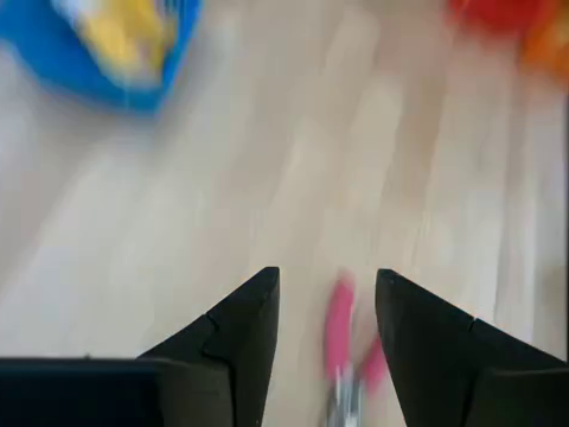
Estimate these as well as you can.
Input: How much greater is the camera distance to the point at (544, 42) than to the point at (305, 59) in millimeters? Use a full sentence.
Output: Along the optical axis, the point at (544, 42) is offset behind the point at (305, 59) by 79 mm.
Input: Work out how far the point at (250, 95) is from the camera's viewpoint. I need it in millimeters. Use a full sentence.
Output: The point at (250, 95) is at a depth of 359 mm.
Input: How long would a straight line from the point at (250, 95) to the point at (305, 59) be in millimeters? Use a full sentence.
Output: Measured in 3D, the distance from the point at (250, 95) to the point at (305, 59) is 79 mm.
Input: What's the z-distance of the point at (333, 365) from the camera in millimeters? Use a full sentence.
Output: Measured from the camera, the point at (333, 365) is 291 mm away.
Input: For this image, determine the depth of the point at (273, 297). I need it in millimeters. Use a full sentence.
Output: Looking through the camera, the point at (273, 297) is about 89 mm away.
